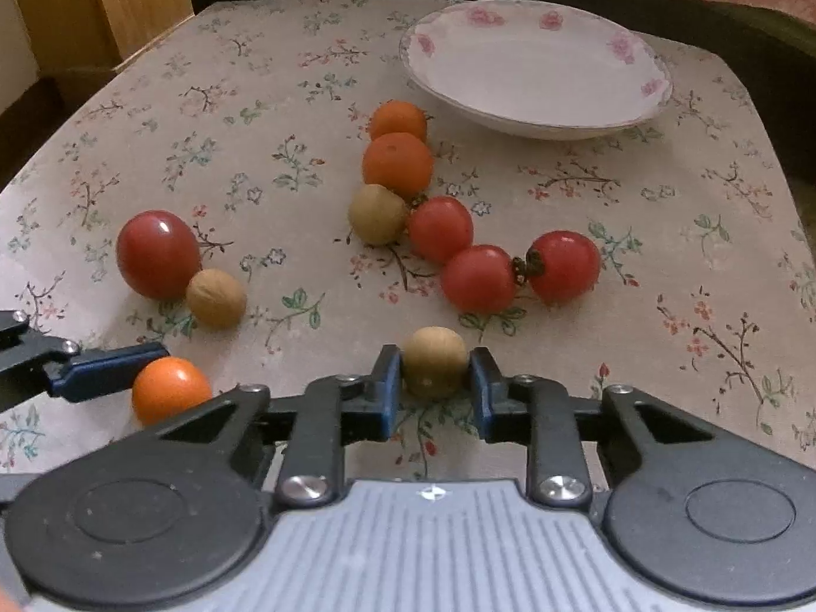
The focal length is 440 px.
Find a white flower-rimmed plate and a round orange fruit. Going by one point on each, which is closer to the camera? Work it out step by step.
White flower-rimmed plate: at (528, 68), depth ≈ 29.4 cm
Round orange fruit: at (397, 161), depth ≈ 20.8 cm
Comparison: 20.8 < 29.4
Answer: round orange fruit
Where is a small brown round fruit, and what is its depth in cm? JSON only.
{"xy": [436, 352], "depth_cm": 13.7}
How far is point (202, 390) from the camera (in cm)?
14.4
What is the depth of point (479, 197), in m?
0.23
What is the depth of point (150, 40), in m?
0.70
